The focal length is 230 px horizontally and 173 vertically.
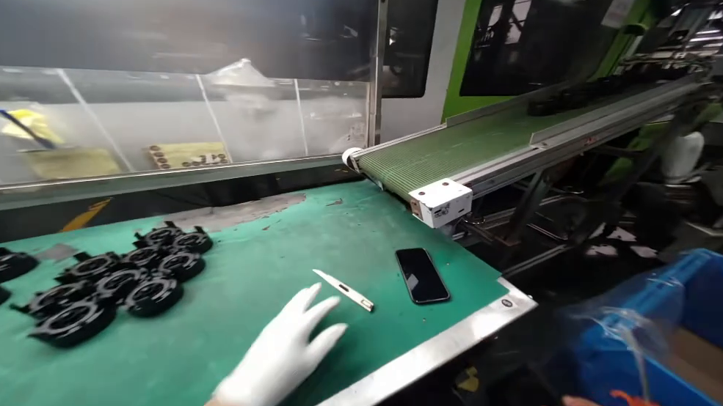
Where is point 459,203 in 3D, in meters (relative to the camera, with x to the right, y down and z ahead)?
(0.192, 0.001, 0.441)

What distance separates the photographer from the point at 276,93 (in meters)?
0.600

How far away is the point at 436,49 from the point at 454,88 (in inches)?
8.13

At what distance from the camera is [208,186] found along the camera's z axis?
3.313 feet

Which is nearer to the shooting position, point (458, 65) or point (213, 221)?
point (213, 221)

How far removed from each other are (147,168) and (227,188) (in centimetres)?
38.9

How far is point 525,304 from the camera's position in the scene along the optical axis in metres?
0.458

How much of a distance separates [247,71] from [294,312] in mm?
689

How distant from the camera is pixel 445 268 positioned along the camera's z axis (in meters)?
0.535

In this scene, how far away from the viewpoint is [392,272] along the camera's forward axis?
529 mm

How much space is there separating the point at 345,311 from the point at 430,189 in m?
0.342

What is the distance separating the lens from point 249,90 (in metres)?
0.576

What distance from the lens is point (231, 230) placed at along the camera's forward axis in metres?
0.681

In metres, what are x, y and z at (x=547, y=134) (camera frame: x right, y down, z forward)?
(0.448, -0.216, 0.512)

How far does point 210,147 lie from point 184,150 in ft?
0.196

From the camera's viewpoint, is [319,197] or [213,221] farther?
[319,197]

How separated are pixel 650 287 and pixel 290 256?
30.90 inches

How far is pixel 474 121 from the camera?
697 millimetres

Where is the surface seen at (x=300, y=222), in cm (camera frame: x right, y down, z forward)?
(-17.5, 7.4, 70.0)

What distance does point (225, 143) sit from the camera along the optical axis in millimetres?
662
